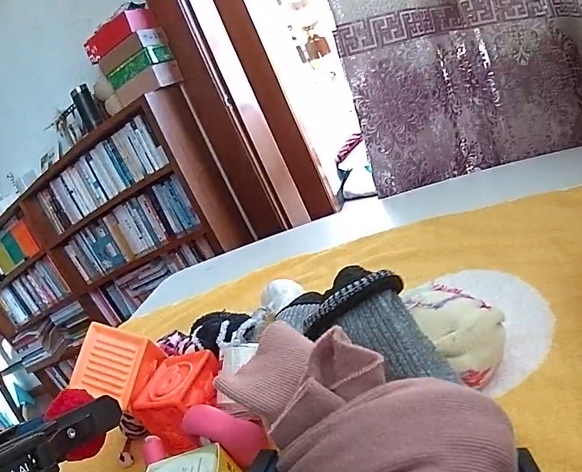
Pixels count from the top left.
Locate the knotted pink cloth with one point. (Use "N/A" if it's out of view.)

column 401, row 471

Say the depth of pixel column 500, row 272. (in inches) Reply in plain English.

Approximately 12 inches.

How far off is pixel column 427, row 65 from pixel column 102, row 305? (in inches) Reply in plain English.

It's about 67 inches.

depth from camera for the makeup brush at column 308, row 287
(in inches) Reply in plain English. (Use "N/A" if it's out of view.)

N/A

